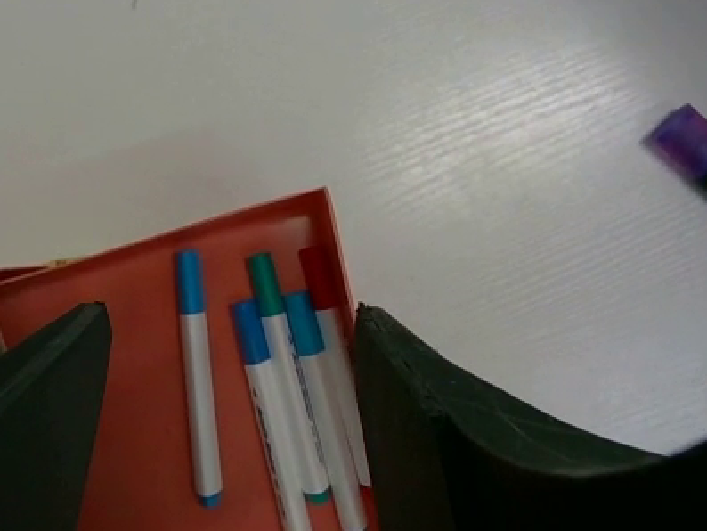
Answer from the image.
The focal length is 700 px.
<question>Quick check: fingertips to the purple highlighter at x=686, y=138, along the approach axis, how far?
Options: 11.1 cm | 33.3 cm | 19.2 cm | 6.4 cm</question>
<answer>19.2 cm</answer>
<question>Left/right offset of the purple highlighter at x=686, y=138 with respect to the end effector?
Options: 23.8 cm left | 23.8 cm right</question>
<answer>23.8 cm right</answer>
